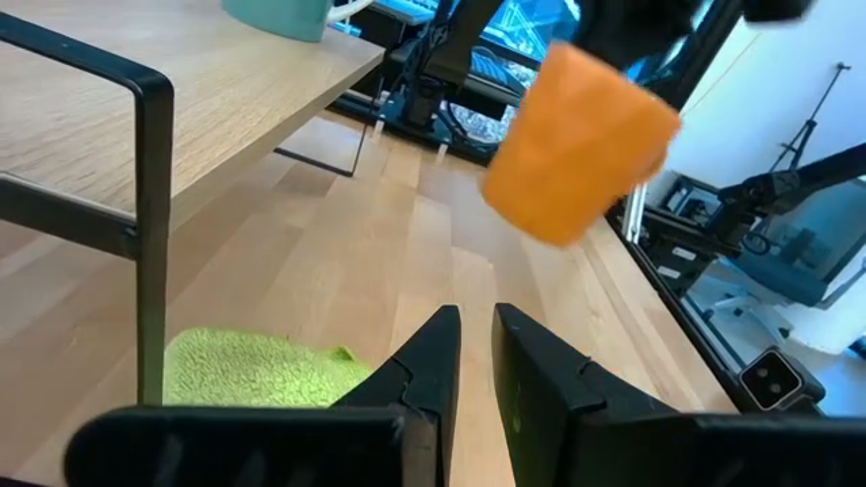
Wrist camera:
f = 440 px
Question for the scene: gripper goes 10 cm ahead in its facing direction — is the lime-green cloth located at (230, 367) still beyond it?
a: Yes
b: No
b
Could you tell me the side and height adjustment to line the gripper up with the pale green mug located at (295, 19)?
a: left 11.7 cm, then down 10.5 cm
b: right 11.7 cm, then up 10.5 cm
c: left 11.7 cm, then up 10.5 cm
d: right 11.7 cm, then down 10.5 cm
c
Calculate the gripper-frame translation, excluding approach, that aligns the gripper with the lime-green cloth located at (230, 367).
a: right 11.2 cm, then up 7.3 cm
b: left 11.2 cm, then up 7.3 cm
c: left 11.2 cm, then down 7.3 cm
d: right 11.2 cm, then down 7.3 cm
c
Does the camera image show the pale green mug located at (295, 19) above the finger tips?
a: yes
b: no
a
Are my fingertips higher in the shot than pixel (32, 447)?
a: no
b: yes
b
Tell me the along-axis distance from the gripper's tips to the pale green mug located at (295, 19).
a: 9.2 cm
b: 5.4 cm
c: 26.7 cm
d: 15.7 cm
c
